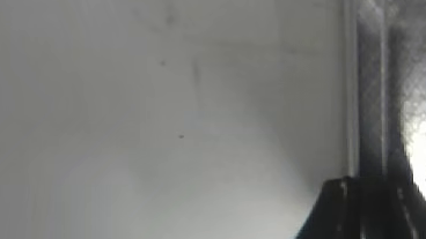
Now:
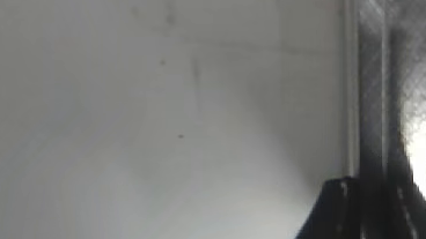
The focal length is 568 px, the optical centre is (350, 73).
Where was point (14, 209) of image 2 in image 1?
[15, 209]
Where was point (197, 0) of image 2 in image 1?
[196, 1]
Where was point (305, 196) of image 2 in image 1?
[304, 197]
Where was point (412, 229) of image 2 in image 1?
on the gripper
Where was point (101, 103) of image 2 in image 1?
[101, 103]
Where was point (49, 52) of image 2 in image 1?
[49, 53]
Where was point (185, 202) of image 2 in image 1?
[185, 203]
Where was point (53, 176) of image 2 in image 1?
[54, 176]
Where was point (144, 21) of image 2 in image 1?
[143, 22]
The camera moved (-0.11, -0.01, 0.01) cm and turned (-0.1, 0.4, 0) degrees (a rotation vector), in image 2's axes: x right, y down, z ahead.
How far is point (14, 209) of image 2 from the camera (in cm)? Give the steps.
In image 1: (15, 209)
Lens distortion: small
Corrected for the turn = (15, 209) rotated by (0.1, -0.4, 0) degrees = (10, 209)
Shift in x = 10 - 14 = -4 px, too small to triangulate
Depth by eye ≈ 11.8 cm
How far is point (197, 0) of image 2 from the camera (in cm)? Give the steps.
In image 1: (196, 1)
Lens distortion: small
Corrected for the turn = (196, 1) rotated by (0.1, -0.4, 0) degrees = (192, 0)
Shift in x = 192 - 197 = -5 px, too small to triangulate
Depth by eye ≈ 10.9 cm
